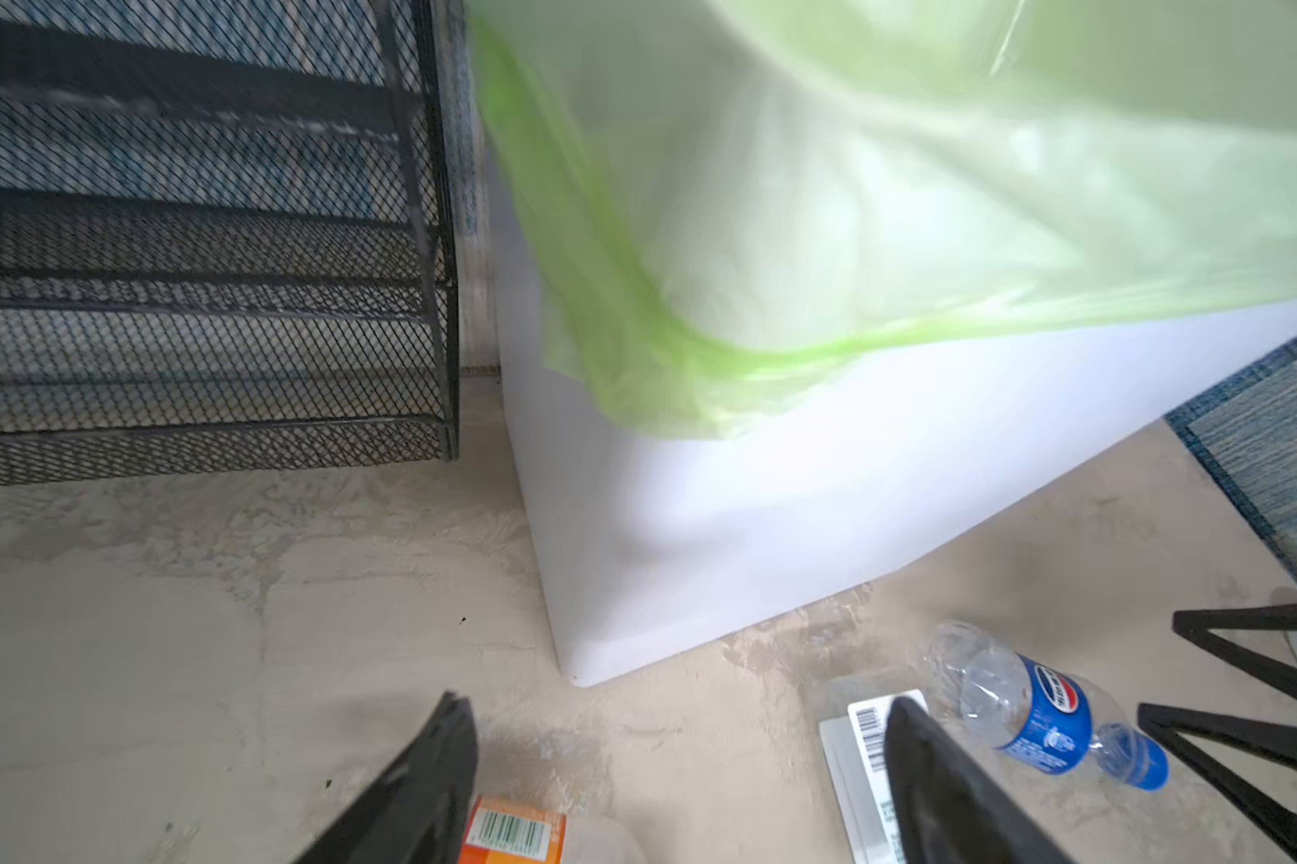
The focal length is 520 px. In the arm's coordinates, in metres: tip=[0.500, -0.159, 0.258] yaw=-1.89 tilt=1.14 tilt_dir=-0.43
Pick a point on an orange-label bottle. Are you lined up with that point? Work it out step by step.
Orange-label bottle: at (528, 852)
Where the gripper would land if lowered straight down: (567, 814)
Error right in the picture ≈ -0.018 m
Error up in the picture ≈ -0.015 m
Picture right, in the arm's axes = (cos(yaw), sin(yaw)) = (cos(-1.89), sin(-1.89)) = (-0.314, -0.949)
Picture up, in the arm's axes = (-sin(yaw), cos(yaw)) = (0.949, -0.314)
Move = error right · picture right + error up · picture up = -0.018 · (-0.314, -0.949) + (-0.015) · (0.949, -0.314) = (-0.009, 0.022) m
Goal = tip + move = (0.500, -0.159) + (-0.009, 0.022) = (0.491, -0.137) m
Length of the move = √((-0.009)² + 0.022²) = 0.024 m
Lined up (within 0.02 m)? 0.024 ≥ 0.02, so no
